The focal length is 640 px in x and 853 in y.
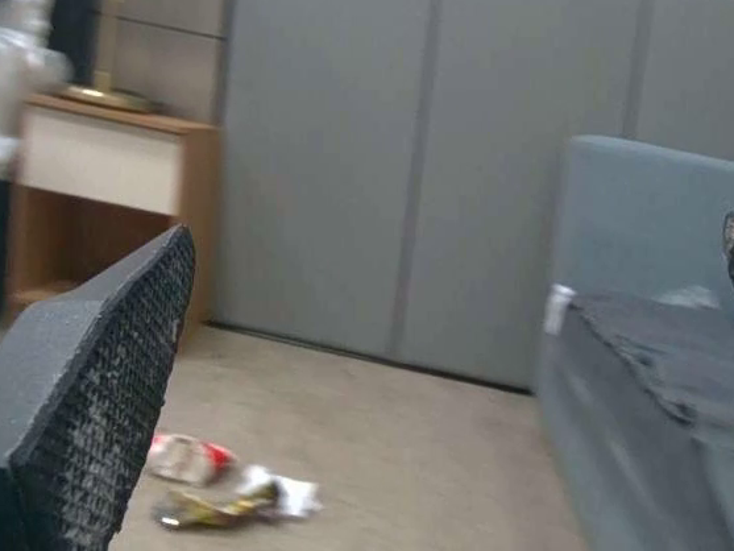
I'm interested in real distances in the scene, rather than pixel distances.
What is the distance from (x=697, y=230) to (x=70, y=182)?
4.674 ft

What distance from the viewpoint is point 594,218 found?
1.423 metres

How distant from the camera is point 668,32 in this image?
1500mm

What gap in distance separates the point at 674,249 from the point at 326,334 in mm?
892

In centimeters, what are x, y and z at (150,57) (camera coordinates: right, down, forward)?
(-57.6, -44.0, 172.9)

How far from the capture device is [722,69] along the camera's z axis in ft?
4.883

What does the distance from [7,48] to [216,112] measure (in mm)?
486

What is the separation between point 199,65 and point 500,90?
79.2 centimetres

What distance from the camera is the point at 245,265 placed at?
176.1 cm

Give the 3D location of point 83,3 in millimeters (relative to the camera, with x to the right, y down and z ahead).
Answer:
(-770, -559, 1762)

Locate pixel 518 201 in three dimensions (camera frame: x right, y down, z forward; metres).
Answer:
(0.387, -0.143, 1.605)

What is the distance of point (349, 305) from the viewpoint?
173.3 centimetres

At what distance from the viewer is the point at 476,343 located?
1694 mm

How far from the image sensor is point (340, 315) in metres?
1.744

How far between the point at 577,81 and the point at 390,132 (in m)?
0.479

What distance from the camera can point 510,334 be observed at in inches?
65.91

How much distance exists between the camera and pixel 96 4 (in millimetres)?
1758

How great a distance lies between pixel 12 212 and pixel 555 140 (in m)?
1.357
